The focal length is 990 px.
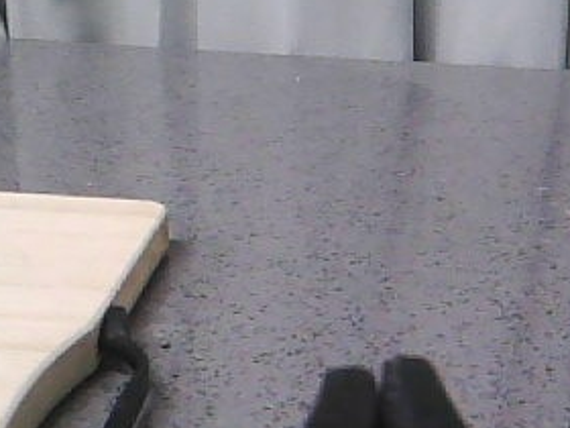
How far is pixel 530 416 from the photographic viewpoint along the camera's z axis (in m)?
0.305

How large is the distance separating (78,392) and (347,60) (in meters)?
0.439

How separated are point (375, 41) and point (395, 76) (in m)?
0.053

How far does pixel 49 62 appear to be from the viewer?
679mm

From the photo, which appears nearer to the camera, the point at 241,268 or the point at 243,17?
the point at 241,268

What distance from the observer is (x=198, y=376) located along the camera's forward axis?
0.326 metres

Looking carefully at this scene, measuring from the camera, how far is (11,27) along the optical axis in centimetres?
73.8

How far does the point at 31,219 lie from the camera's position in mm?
394

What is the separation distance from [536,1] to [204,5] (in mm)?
242

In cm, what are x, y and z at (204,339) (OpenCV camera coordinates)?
(-2.7, 4.3, 34.8)

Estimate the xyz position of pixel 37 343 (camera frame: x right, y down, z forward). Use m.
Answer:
(-0.073, 0.038, 0.308)

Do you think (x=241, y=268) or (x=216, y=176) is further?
(x=216, y=176)

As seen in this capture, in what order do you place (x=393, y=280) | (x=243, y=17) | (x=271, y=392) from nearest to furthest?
1. (x=271, y=392)
2. (x=393, y=280)
3. (x=243, y=17)

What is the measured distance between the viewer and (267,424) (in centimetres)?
30.1

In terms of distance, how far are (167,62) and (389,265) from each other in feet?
1.104

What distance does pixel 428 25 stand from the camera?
716 mm

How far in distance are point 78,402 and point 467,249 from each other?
0.583 ft

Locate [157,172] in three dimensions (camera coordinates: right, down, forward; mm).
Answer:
(-61, -21, 495)

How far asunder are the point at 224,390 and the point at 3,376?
66 millimetres

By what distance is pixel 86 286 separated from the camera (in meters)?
0.342

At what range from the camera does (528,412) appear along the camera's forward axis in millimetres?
306

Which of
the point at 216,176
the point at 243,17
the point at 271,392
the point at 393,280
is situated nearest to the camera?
the point at 271,392
